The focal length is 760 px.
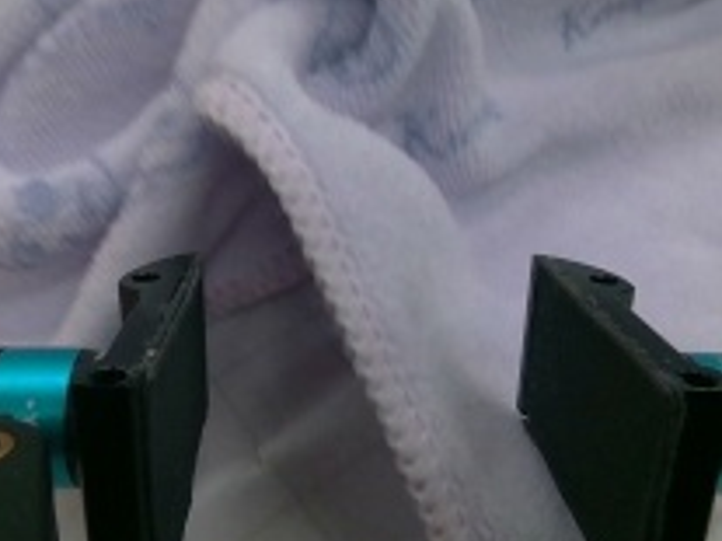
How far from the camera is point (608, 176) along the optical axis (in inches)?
5.58

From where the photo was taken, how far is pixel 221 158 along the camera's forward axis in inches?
3.97

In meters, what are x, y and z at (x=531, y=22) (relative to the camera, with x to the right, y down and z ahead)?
(0.033, -0.049, 0.154)

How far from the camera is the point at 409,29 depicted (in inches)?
4.28

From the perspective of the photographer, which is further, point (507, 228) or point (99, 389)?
point (507, 228)

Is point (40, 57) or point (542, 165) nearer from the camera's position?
point (40, 57)

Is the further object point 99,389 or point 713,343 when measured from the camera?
point 713,343

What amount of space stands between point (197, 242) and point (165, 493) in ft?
0.13

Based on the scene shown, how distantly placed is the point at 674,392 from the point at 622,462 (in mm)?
11

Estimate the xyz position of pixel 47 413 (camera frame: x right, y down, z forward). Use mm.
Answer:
(-32, 14, 74)

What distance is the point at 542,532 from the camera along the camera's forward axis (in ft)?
0.30

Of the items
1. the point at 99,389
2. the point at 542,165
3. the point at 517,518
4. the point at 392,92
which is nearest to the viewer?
the point at 99,389

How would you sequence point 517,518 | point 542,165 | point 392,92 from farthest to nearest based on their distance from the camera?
point 542,165
point 392,92
point 517,518

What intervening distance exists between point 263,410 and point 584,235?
6.0cm

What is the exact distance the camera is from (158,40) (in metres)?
0.12

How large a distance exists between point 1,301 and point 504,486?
0.07m

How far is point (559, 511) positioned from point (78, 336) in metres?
0.07

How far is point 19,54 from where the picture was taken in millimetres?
117

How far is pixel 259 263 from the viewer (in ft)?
0.36

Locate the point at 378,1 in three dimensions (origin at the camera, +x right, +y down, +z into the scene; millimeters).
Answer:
(2, -38, 108)

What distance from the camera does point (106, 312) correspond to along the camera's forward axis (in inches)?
3.97

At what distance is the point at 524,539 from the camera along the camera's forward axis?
9.1 centimetres

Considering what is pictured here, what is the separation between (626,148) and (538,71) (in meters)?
0.02
